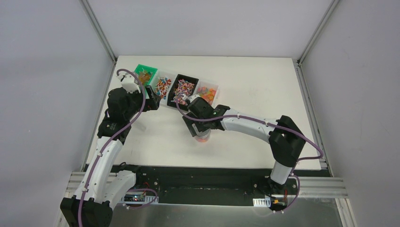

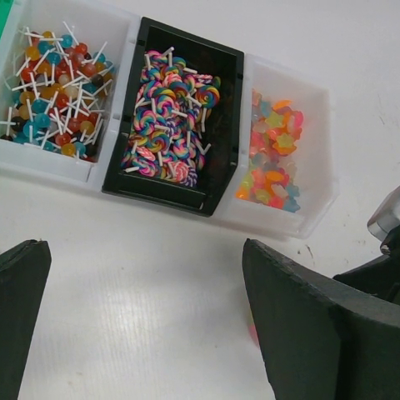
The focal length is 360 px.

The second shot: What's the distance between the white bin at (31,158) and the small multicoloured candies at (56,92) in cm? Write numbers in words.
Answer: Nine centimetres
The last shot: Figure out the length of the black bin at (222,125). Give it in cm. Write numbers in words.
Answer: Nineteen centimetres
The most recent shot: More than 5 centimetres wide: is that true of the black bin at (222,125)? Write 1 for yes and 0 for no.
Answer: 1
